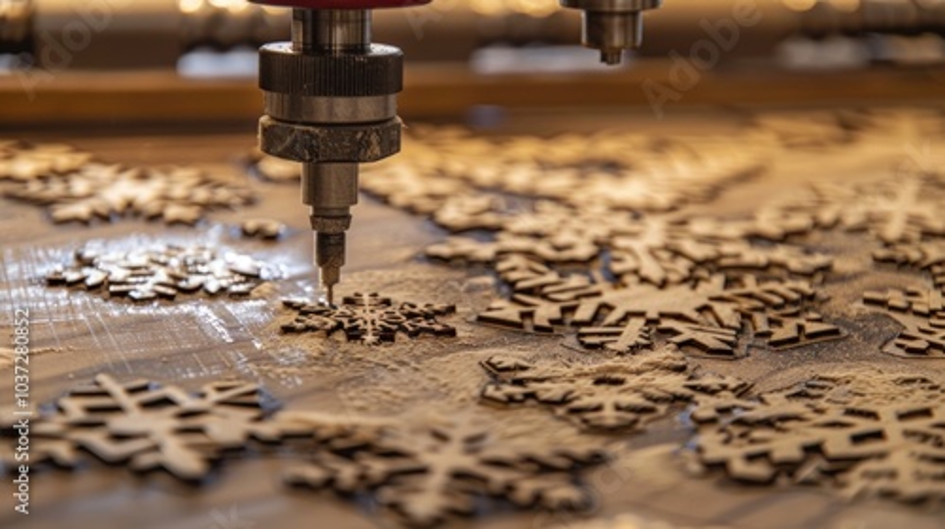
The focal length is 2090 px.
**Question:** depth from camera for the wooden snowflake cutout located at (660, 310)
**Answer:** about 642 millimetres

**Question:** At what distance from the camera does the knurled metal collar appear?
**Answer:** about 565 millimetres

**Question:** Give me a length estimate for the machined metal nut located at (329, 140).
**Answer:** about 38 millimetres

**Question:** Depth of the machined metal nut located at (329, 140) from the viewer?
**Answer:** about 569 millimetres

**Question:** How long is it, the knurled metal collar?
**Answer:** about 39 millimetres

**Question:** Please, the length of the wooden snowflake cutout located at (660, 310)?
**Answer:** about 108 millimetres

